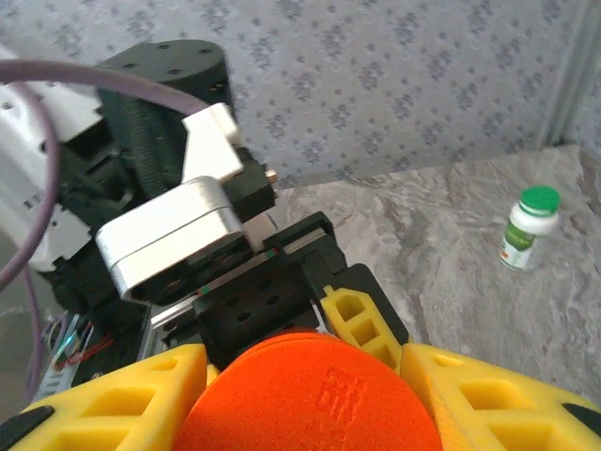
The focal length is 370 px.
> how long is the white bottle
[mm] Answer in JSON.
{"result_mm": 112}
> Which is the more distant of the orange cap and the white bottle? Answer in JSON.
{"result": "white bottle"}
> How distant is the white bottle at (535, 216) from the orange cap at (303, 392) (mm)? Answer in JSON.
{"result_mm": 443}
